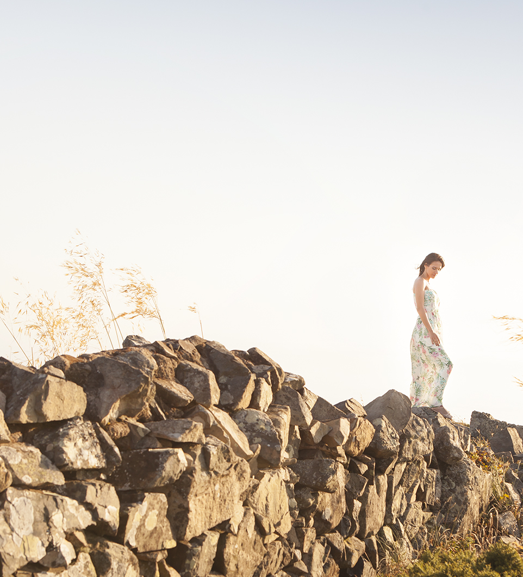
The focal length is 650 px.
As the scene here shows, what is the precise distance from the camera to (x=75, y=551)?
2.83 meters

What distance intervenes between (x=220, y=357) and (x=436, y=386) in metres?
5.44

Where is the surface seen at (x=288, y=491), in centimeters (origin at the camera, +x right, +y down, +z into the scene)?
(18, 135, 426)

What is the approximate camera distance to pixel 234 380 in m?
4.02

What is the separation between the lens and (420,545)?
18.0ft

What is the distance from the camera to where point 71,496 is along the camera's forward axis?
2913 mm

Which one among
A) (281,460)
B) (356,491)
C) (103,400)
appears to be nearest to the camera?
(103,400)

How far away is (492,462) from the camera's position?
7180 millimetres

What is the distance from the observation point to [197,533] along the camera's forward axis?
3.38 meters

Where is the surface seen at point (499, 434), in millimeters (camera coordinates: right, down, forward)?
(3271, 2008, 8707)

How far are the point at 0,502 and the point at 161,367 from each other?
1.20 meters

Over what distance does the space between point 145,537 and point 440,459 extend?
12.8 ft

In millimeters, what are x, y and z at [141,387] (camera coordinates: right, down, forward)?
(-599, 503, 3283)

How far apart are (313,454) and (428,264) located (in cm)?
477

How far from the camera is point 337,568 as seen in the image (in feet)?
15.1

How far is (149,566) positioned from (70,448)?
747 millimetres

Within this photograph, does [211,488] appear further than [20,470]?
Yes

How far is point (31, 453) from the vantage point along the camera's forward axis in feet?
9.18

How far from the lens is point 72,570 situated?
109 inches

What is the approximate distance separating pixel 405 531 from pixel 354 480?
97 cm

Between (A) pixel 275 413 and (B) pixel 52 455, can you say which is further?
(A) pixel 275 413

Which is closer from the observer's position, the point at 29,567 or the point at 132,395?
the point at 29,567

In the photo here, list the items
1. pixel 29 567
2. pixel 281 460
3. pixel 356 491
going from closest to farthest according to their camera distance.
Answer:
pixel 29 567 < pixel 281 460 < pixel 356 491
